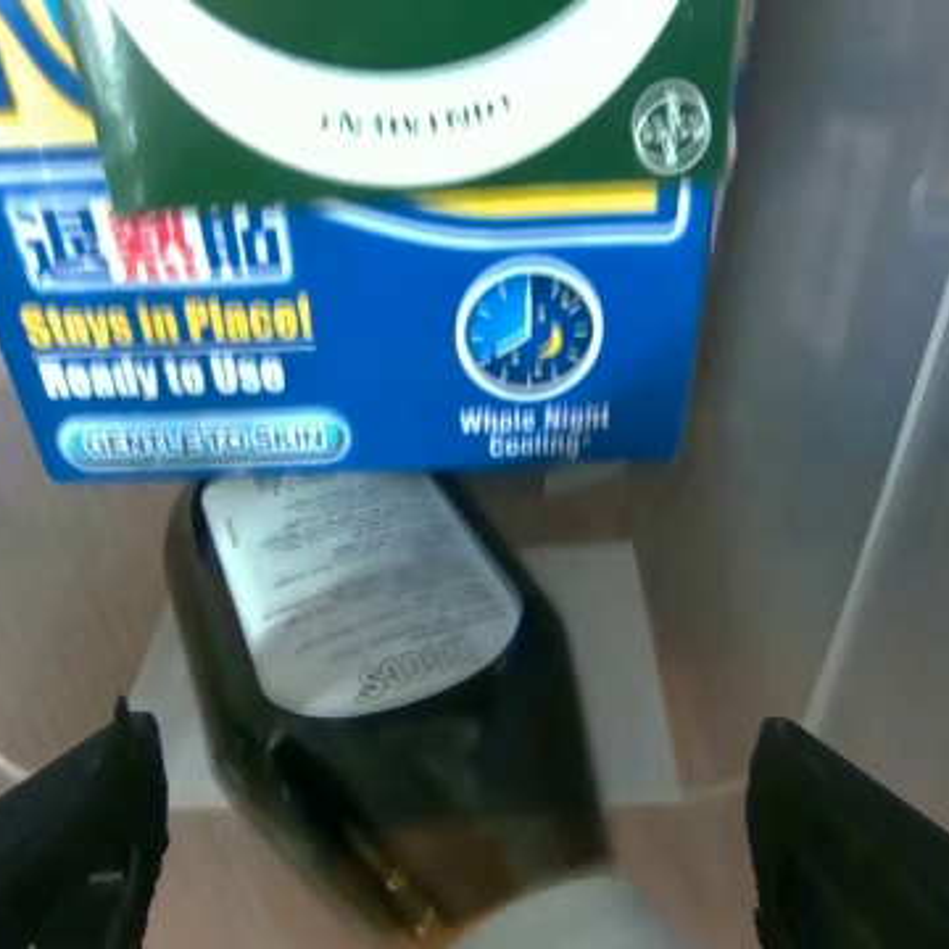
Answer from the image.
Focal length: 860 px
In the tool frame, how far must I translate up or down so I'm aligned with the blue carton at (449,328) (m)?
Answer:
Up: 0.04 m.
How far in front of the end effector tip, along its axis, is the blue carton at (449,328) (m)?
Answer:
0.05 m.
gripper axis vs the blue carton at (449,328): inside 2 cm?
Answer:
No.
